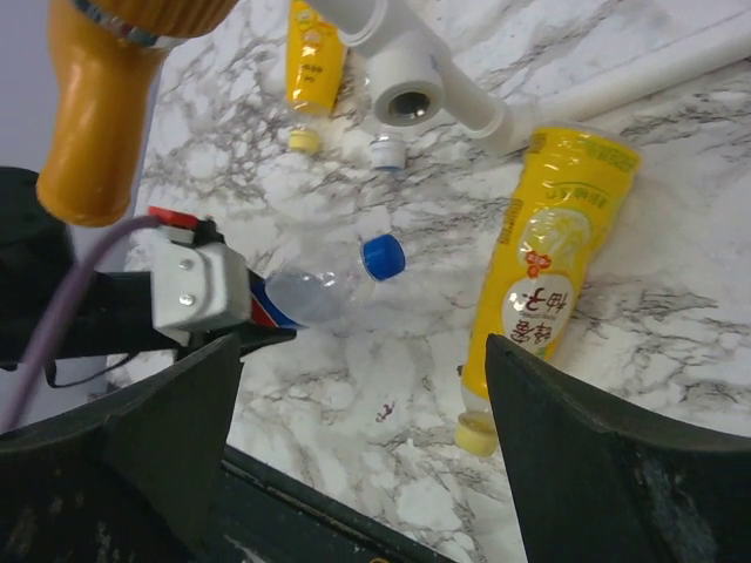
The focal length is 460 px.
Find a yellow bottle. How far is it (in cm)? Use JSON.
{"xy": [580, 170], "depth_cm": 25.3}
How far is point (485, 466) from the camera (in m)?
0.34
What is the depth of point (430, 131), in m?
0.41
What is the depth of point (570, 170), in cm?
25.5
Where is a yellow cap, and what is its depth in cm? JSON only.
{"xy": [475, 434], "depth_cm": 30.9}
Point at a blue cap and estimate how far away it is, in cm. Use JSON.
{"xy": [384, 260], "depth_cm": 30.9}
